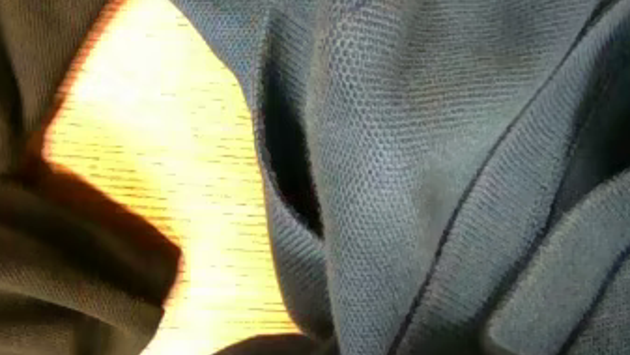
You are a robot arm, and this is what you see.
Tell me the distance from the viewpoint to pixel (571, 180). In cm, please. Depth: 14.6 cm.
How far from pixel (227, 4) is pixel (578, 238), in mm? ~97 mm
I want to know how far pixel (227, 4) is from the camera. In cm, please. The depth is 14.2 cm.
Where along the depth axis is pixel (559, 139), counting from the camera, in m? 0.141 m, roughly.
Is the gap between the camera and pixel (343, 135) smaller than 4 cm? No
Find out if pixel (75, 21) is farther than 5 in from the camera Yes
